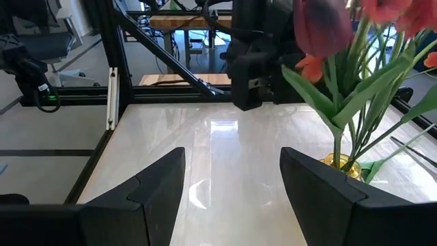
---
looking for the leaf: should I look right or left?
right
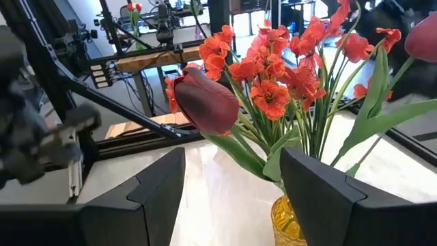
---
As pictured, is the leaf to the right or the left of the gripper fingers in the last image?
right
